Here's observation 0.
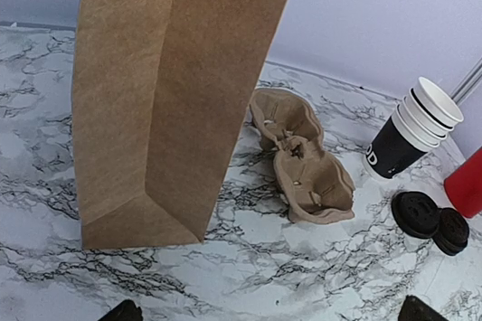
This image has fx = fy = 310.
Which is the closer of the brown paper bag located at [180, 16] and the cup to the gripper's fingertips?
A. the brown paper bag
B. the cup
A

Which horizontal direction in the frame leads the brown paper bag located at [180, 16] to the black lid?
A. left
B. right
B

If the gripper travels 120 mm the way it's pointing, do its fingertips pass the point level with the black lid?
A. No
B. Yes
A

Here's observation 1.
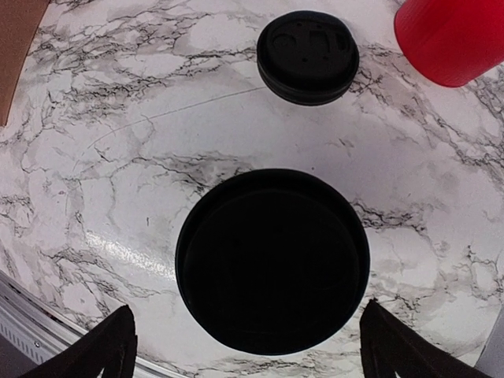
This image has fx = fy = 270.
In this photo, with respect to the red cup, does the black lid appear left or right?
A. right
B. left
B

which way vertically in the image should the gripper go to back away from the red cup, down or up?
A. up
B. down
B

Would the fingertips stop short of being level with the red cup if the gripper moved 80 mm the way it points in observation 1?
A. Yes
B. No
A

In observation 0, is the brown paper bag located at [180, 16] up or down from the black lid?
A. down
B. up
B

